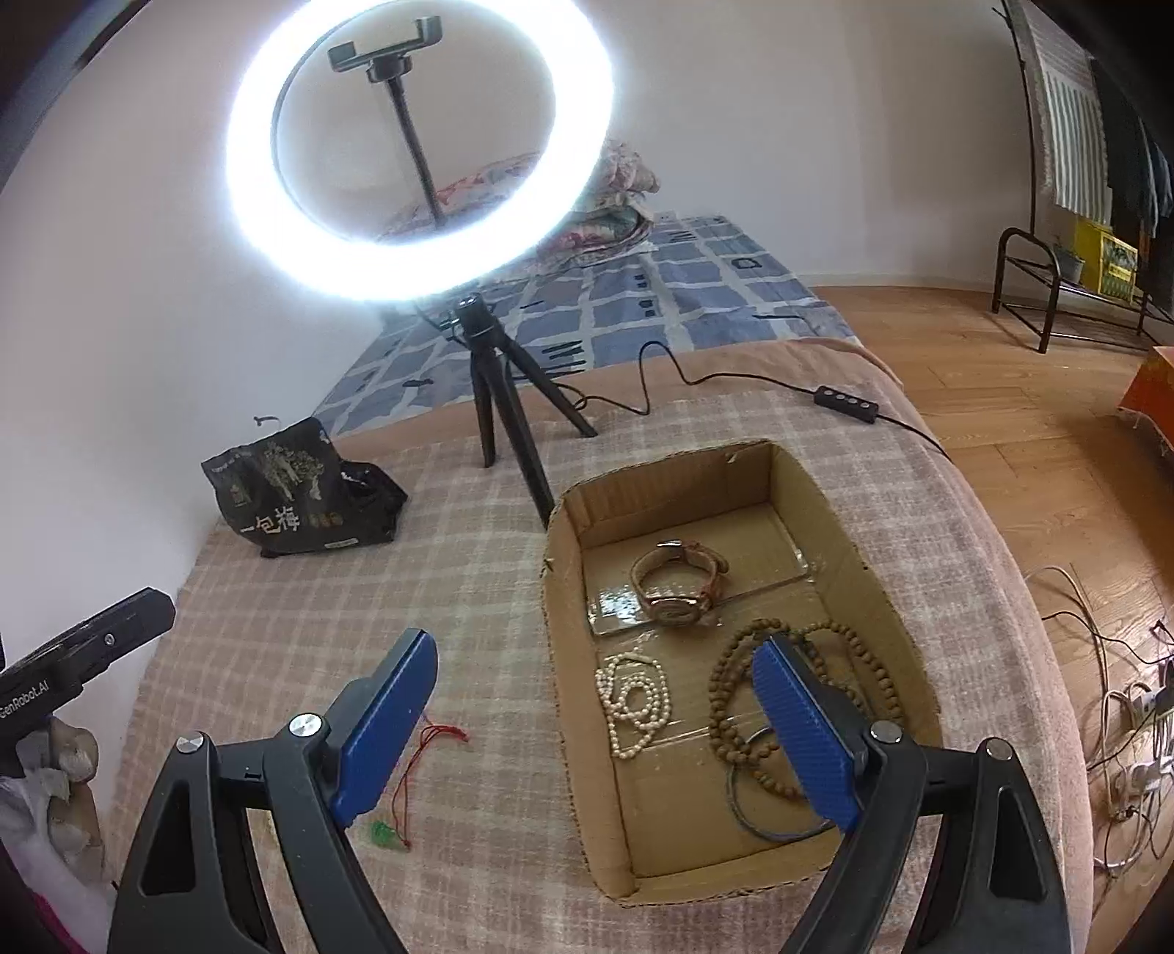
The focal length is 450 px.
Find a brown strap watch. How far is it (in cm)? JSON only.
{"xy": [674, 610], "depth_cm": 27.4}
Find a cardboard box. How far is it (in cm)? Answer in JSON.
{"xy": [662, 836], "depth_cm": 19.4}
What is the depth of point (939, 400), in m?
0.849
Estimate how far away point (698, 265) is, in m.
0.863
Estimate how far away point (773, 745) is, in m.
0.204
